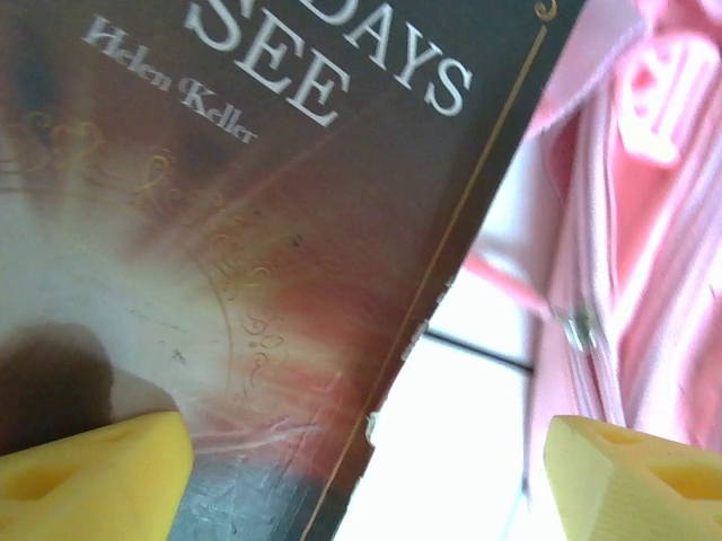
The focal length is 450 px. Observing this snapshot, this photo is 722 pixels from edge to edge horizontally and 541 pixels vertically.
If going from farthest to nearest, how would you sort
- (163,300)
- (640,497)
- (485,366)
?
(485,366)
(163,300)
(640,497)

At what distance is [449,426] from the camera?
6.04 inches

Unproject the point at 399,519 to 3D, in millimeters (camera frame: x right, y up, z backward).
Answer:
(14, -82, -148)

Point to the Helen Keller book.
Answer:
(227, 225)

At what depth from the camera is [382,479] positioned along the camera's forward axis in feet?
0.461

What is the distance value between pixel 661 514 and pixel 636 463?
0.010 metres

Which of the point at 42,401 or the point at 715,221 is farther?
the point at 715,221

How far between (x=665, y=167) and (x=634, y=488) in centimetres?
10.7

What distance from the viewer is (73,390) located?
3.17 inches

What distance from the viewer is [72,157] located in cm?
7.4

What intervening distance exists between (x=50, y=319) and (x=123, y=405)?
0.021m

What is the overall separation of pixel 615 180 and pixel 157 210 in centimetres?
13.0

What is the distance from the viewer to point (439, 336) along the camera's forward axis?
143 millimetres

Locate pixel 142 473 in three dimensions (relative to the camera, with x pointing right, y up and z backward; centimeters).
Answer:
(-3.8, -3.5, -7.8)

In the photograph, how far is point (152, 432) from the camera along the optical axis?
8.2 cm

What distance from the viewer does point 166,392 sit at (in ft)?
0.289

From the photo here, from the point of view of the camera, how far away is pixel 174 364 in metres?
0.088
